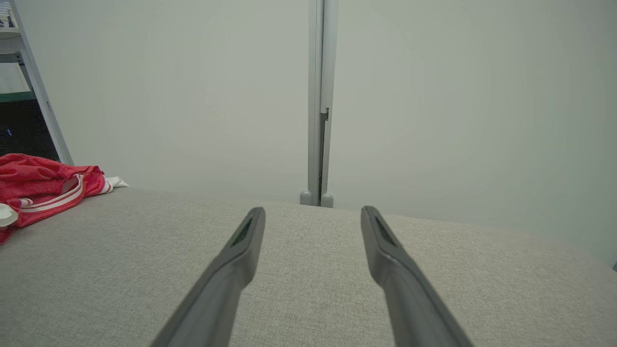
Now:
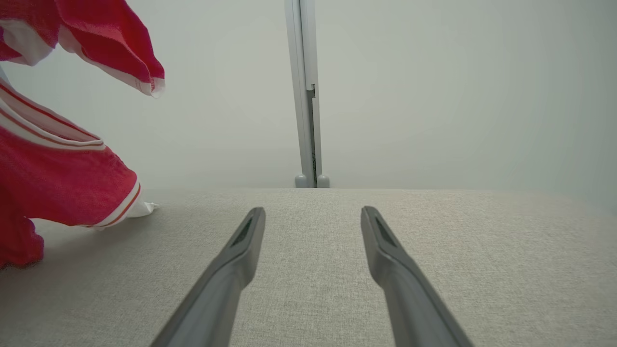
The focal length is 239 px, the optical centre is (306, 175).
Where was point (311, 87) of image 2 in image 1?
[325, 111]
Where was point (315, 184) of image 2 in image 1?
[319, 202]
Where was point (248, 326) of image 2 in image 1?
[250, 332]
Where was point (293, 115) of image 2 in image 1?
[304, 133]
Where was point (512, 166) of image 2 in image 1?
[511, 204]
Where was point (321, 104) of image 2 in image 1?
[332, 126]
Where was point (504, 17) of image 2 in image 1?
[513, 63]
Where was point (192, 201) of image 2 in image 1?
[202, 208]
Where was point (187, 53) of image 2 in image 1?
[211, 65]
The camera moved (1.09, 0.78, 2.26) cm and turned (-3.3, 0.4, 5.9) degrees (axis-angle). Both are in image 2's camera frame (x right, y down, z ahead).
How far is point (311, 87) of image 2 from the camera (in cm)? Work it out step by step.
In image 1: (325, 111)
Lens distortion: small
Corrected for the turn = (325, 111) rotated by (3.3, -0.4, -5.9) degrees = (316, 94)
Parallax in y = 94 - 87 = 7 px, too small to triangulate
Depth by eye ≈ 62.7 cm
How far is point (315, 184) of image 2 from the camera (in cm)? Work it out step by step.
In image 1: (319, 202)
Lens distortion: small
Corrected for the turn = (319, 202) rotated by (3.3, -0.4, -5.9) degrees = (319, 187)
Parallax in x = 319 - 315 = 4 px, too small to triangulate
Depth by eye ≈ 76.8 cm
